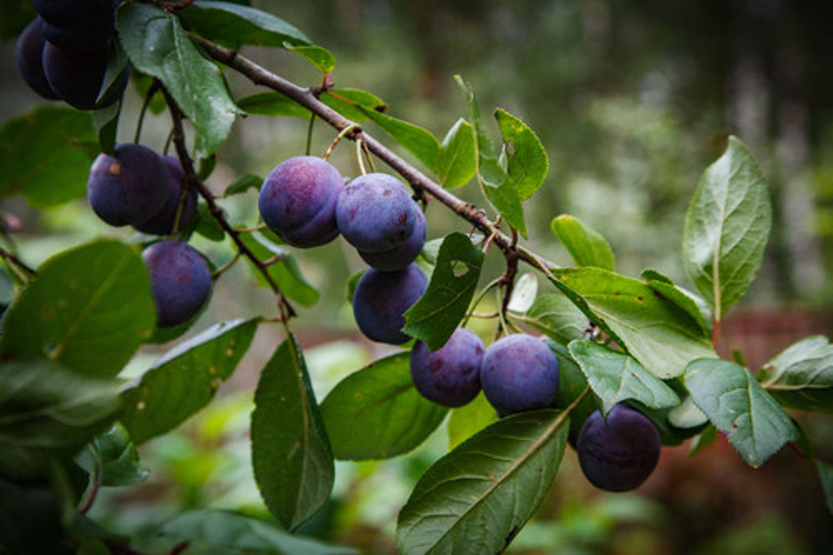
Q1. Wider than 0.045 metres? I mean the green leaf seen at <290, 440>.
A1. No

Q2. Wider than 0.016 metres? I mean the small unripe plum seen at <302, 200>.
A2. Yes

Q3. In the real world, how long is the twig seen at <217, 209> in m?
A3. 0.101 metres

